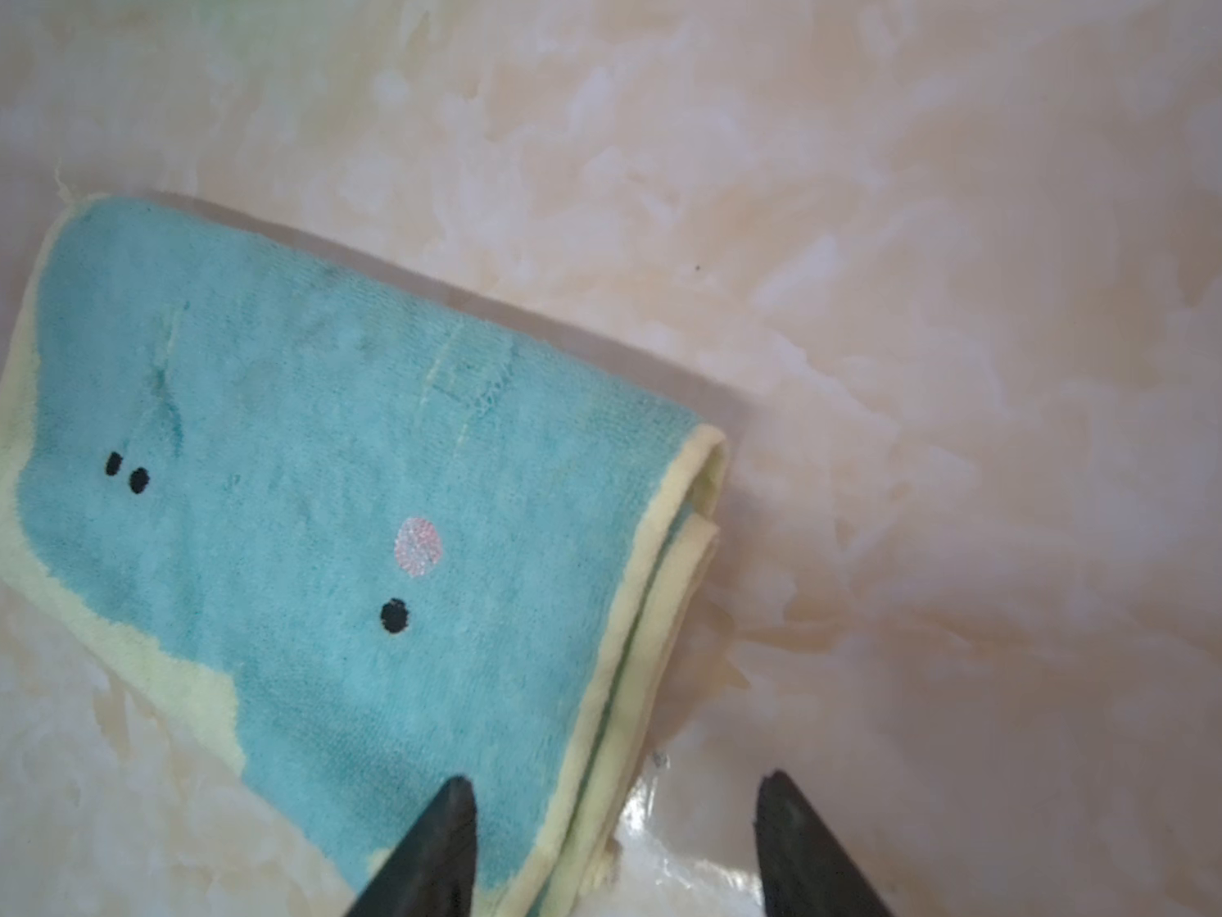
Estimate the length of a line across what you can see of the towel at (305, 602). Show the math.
Actual size ~ 13.6 cm
Opposite edges: (240, 775), (420, 299)
Apparent size = sqrt((420 - 240)**2 + (775 - 299)**2) = 509 px
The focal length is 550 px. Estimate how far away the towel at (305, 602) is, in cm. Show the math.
Depth = focal length * actual size / apparent size = 550 * 13.6 / 509 = 14.7 cm
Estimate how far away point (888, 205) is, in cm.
13.2
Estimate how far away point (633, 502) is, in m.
0.12
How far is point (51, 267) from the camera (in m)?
0.20
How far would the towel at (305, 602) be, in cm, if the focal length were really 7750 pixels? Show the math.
Depth = focal length * actual size / apparent size = 7750 * 13.6 / 509 = 207.1 cm
